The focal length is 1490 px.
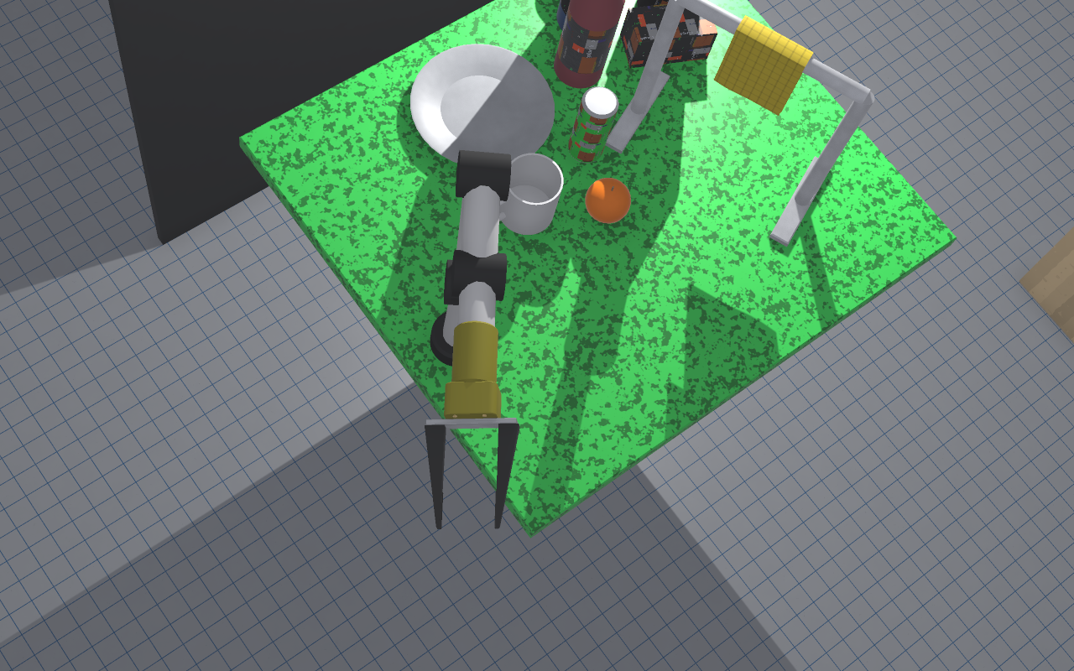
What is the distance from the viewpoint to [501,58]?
225.2cm

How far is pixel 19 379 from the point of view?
292.0 cm

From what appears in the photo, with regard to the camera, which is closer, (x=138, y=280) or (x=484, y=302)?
(x=484, y=302)

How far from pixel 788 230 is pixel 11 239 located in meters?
1.664

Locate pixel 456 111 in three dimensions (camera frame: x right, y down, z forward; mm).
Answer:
(-121, -333, 2217)

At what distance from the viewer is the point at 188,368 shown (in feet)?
9.767

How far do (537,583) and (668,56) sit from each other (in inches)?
44.00

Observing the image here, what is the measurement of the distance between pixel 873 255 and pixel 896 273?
0.042 metres

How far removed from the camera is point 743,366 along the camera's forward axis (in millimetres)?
2121

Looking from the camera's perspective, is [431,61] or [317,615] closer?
[431,61]

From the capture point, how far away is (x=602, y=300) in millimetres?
2131

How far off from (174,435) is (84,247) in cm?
45.4

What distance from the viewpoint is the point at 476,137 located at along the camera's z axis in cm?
220.4

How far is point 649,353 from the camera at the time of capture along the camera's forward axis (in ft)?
6.918

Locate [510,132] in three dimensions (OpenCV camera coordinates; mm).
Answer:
(-39, -302, 2215)

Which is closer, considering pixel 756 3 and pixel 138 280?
pixel 138 280

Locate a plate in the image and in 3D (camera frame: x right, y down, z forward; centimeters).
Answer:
(482, 102), at (-8.2, -34.9, 222.9)

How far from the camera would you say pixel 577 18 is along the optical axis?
6.962 ft

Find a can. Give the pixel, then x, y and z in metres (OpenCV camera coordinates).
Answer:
(592, 124), at (0.079, -0.300, 2.115)
